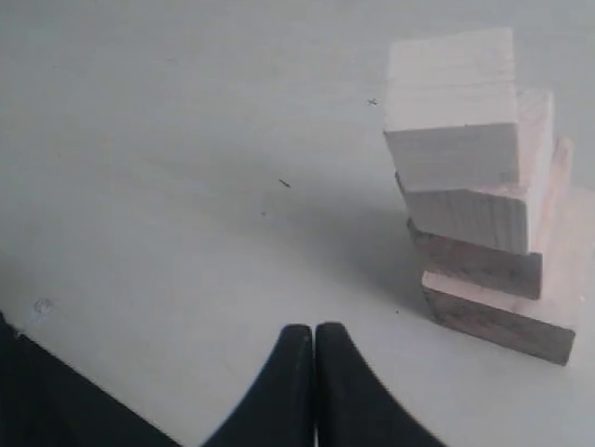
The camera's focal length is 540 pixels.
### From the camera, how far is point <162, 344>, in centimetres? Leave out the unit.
43.9

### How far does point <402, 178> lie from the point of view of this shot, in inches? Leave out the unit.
7.9

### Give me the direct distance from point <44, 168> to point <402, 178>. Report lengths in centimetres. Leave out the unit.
49.9

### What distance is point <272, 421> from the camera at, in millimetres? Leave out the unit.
80

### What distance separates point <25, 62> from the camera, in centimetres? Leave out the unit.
69.1

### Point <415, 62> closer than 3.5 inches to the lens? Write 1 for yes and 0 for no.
0

